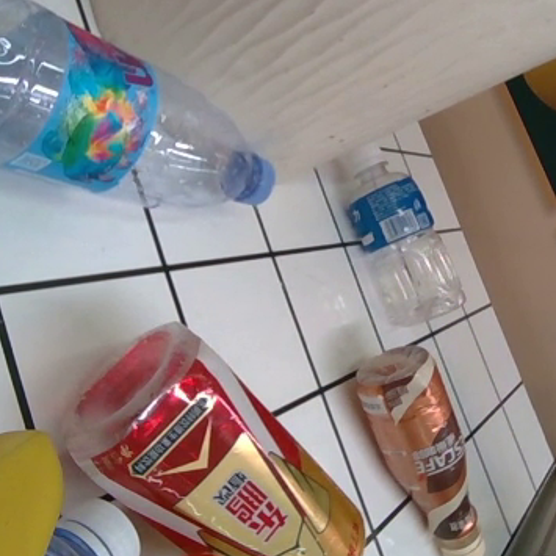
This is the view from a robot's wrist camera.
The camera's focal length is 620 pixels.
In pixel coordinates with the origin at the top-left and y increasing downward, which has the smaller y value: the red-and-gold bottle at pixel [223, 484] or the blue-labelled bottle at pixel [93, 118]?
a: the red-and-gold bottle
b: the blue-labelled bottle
b

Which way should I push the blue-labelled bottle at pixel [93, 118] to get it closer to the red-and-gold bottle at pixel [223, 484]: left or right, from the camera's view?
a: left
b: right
b

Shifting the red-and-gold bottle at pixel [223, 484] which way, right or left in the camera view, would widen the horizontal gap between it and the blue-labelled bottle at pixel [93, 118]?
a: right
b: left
a

